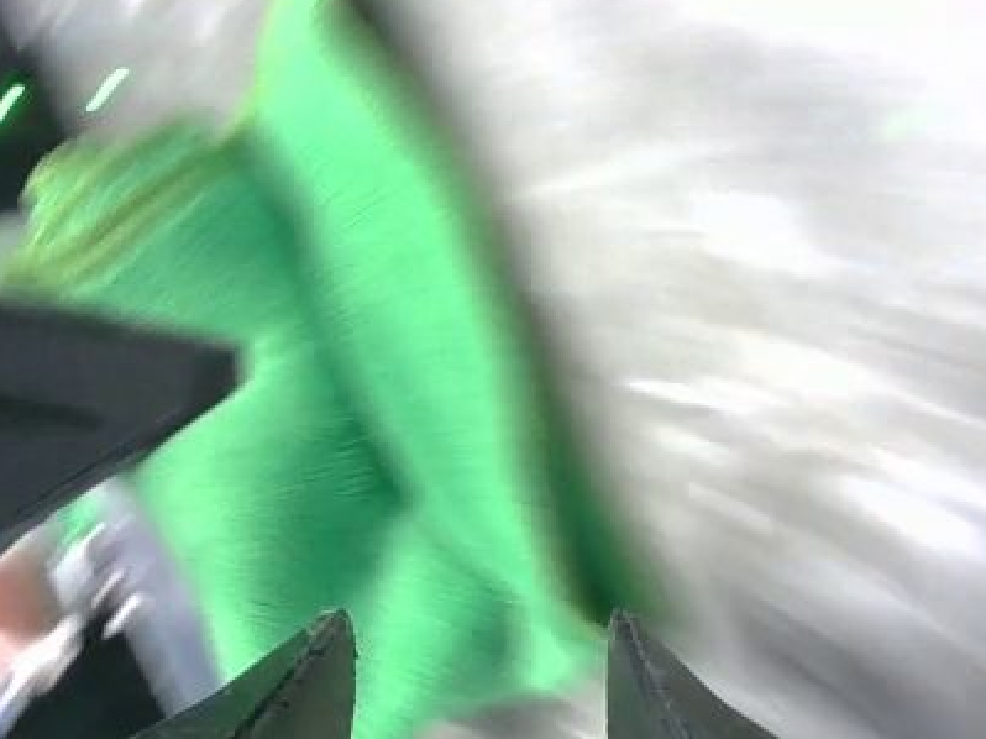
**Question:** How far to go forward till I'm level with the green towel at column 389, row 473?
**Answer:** 55 millimetres forward.

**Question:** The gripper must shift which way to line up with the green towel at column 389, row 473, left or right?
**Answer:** Left for the green towel at column 389, row 473.

